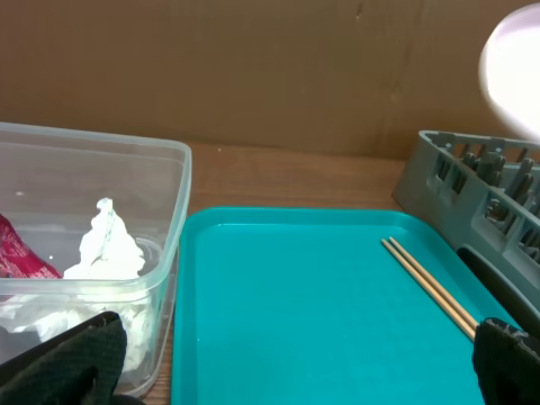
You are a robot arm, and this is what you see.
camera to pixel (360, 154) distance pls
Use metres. around 0.65m
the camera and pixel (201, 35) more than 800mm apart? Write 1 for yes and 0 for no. 0
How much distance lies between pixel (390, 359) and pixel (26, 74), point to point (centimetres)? around 59cm
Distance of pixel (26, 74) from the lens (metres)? around 0.53m
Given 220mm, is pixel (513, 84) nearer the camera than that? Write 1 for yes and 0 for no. 0
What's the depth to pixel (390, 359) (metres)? around 0.29m
